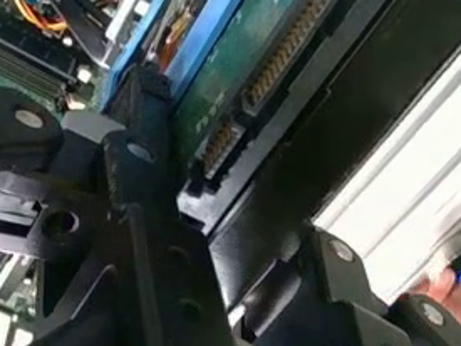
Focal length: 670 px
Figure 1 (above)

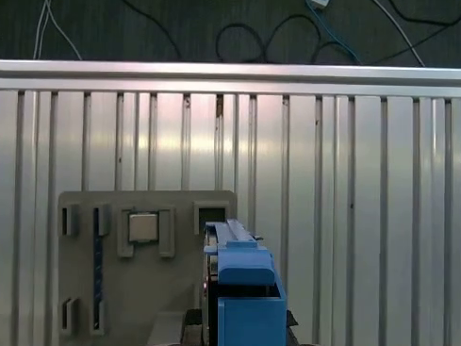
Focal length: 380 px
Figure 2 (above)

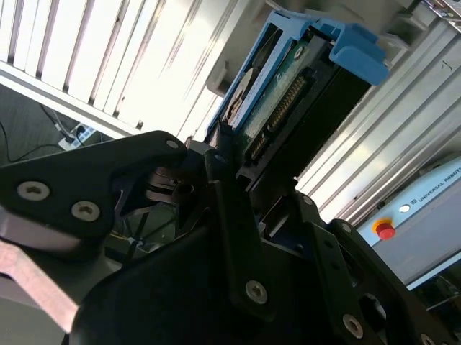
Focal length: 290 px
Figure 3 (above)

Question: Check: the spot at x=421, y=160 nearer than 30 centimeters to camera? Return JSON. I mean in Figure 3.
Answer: {"value": false}

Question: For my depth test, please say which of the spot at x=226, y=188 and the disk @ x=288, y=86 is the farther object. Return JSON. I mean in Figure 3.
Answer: {"value": "disk @ x=288, y=86"}

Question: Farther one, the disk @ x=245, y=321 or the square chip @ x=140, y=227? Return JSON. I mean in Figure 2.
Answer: {"value": "square chip"}

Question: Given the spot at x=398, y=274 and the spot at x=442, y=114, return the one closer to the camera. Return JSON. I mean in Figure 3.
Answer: {"value": "spot at x=442, y=114"}

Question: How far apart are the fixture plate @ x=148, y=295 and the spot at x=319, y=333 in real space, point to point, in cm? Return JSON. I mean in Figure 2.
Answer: {"value_cm": 20.8}

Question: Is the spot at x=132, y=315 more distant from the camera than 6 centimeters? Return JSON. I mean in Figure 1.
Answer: {"value": true}

